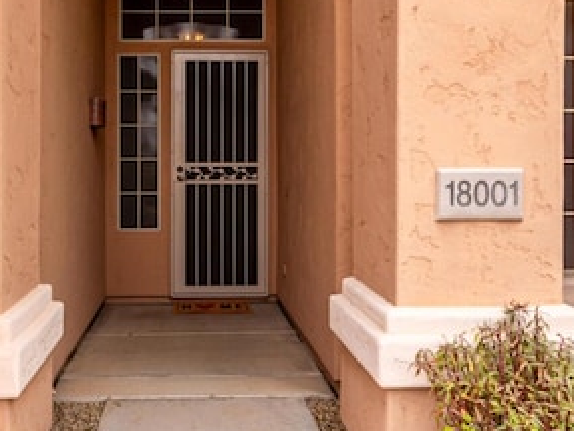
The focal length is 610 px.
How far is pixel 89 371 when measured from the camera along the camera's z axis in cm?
404

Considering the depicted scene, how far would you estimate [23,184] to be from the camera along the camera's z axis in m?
2.66

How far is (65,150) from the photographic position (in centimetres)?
413

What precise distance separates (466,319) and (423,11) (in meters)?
1.27

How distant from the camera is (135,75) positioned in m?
5.92

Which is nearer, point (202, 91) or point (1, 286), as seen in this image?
point (1, 286)

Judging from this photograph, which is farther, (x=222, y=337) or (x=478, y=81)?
(x=222, y=337)

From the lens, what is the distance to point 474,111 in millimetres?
2655

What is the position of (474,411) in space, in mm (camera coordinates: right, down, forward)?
(653, 698, 2359)

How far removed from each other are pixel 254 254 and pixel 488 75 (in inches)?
152

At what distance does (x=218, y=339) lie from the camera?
4.85 metres

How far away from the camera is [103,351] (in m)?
4.48

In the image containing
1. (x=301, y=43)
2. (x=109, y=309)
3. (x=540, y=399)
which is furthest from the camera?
(x=109, y=309)

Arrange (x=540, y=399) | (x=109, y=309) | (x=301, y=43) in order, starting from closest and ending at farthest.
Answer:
1. (x=540, y=399)
2. (x=301, y=43)
3. (x=109, y=309)

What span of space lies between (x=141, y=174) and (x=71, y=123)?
1.72 meters

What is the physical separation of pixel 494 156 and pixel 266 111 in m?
3.66

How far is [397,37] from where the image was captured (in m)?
2.58

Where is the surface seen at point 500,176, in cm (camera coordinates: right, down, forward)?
(87, -17, 268)

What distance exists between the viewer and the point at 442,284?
2659 millimetres

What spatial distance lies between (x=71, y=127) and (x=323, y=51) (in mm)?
1902

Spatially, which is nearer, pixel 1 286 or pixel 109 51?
pixel 1 286

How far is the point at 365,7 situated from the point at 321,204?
5.12 ft

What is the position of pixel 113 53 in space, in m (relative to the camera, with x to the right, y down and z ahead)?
(-1.74, -1.62, 5.85)
